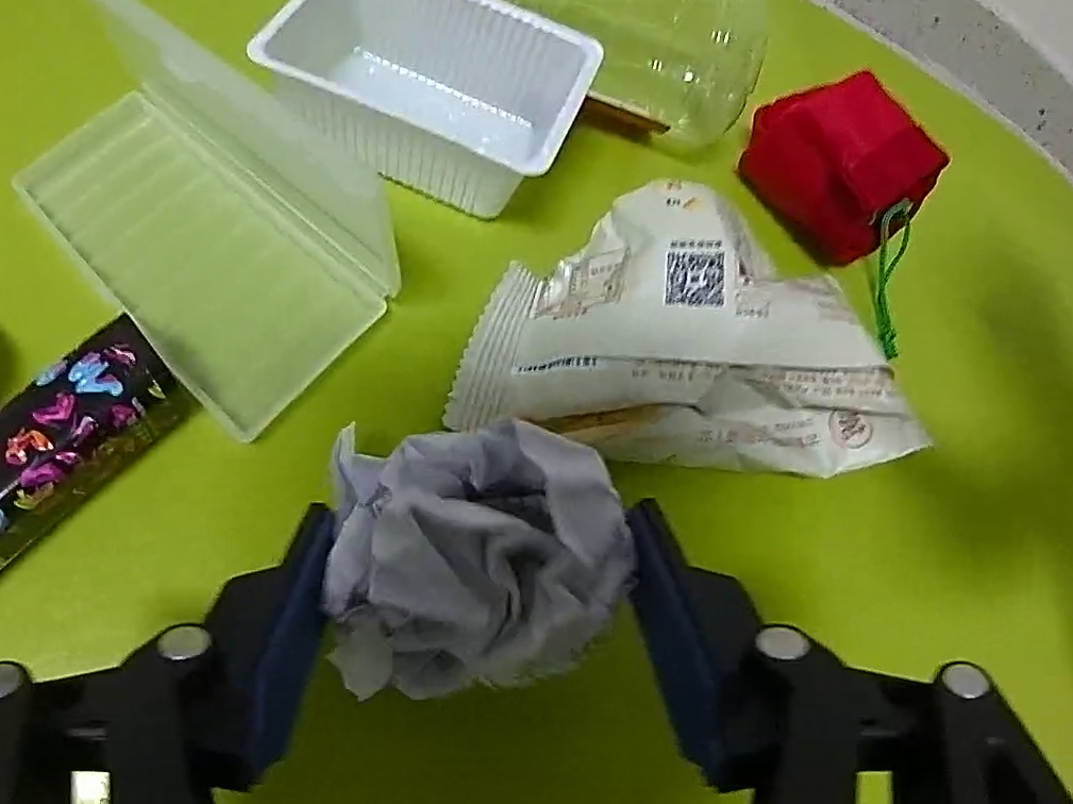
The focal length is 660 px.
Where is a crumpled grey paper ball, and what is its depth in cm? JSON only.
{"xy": [478, 557], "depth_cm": 10.0}
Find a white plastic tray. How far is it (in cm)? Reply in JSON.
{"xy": [424, 83], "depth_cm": 19.0}
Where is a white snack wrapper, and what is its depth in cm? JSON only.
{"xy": [680, 349], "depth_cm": 13.6}
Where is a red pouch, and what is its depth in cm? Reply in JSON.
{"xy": [840, 162], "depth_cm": 16.4}
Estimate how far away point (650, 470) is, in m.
0.16
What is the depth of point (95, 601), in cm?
11.5
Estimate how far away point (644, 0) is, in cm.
16.8
